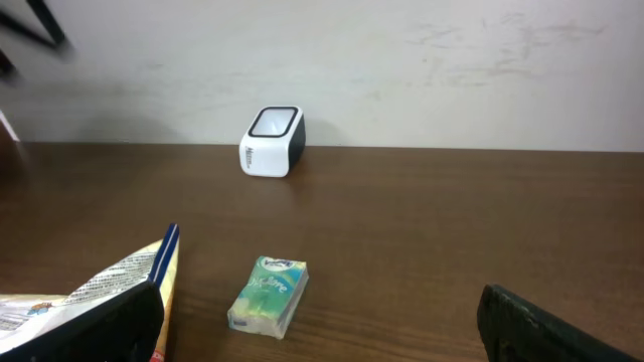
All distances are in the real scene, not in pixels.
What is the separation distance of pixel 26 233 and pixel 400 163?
586 mm

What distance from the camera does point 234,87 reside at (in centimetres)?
65.5

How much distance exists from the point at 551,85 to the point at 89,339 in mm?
624

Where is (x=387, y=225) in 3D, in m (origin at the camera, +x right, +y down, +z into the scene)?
(0.086, 0.058, 0.411)

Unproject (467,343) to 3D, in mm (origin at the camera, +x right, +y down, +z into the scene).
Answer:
(120, 133, 263)

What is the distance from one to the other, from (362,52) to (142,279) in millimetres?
468

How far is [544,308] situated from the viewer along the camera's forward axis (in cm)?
28.5

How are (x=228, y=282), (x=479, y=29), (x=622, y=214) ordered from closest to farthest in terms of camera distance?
(x=228, y=282)
(x=622, y=214)
(x=479, y=29)

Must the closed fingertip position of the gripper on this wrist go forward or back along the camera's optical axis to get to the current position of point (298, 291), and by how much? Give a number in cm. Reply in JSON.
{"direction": "forward", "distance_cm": 21.4}

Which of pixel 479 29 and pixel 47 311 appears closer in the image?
pixel 47 311

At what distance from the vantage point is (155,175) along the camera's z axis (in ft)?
2.004

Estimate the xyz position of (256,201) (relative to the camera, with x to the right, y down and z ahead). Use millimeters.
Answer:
(-95, 33, 494)

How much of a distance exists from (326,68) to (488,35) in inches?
10.32

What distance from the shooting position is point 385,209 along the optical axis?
17.43 inches

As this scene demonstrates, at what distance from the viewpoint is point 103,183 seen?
601mm

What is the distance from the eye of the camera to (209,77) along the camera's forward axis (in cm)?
65.8

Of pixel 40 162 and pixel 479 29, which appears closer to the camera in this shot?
pixel 479 29

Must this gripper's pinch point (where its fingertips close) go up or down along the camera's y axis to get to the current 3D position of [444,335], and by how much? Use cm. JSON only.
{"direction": "down", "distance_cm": 9.5}

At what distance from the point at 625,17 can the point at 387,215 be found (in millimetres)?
419

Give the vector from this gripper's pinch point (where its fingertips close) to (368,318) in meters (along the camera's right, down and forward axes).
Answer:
(0.045, 0.090, 0.198)

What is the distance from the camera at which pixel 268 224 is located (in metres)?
0.437

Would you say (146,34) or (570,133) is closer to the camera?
(570,133)

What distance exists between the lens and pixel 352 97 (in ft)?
1.964

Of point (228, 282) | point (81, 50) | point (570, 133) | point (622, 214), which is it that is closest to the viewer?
point (228, 282)

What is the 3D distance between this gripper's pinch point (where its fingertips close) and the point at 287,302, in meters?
0.207

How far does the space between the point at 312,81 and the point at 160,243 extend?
408 millimetres

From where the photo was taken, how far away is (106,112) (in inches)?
30.40
